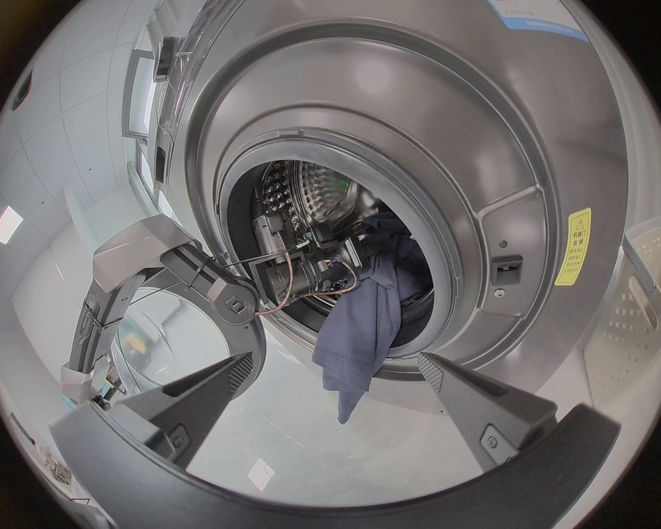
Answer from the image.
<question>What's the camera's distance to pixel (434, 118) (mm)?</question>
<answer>68</answer>
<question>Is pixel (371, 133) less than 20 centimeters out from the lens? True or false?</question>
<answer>true</answer>
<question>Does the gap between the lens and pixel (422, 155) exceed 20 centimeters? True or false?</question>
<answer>false</answer>
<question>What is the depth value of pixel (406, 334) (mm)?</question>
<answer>227</answer>
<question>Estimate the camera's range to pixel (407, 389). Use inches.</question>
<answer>11.1</answer>
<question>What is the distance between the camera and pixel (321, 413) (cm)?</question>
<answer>47.7</answer>
